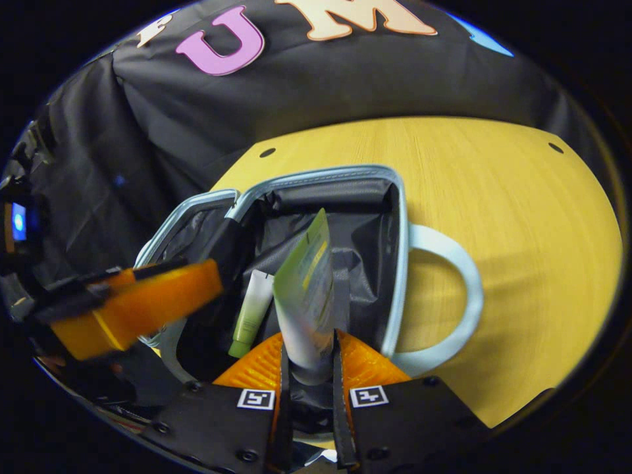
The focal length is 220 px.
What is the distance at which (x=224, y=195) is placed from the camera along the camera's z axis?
34.5cm

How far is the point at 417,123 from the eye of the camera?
0.415 meters

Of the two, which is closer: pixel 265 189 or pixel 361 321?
pixel 361 321

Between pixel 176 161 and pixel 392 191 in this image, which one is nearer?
pixel 392 191

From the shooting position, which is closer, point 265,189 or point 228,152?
point 265,189

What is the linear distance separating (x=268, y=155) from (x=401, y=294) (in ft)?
1.882

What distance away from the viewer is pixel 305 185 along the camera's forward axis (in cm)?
28.6

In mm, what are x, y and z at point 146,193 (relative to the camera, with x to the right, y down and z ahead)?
(-716, -216, 661)

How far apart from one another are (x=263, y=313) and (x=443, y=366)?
0.693ft

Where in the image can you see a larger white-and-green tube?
[305, 289]

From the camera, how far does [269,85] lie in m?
0.429

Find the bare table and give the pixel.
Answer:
(519, 217)

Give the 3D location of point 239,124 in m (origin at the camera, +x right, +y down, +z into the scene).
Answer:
(-0.230, -0.395, 0.532)

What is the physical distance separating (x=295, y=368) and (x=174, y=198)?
2.995ft

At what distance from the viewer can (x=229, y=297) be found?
249 millimetres

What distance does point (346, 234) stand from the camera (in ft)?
0.922

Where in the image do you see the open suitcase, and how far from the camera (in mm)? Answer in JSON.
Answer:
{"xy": [397, 263], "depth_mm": 160}

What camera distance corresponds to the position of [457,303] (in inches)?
6.77

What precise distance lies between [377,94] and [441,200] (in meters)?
0.408

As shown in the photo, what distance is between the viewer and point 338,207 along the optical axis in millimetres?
295

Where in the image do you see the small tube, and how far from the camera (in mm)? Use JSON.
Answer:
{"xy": [249, 313], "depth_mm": 221}
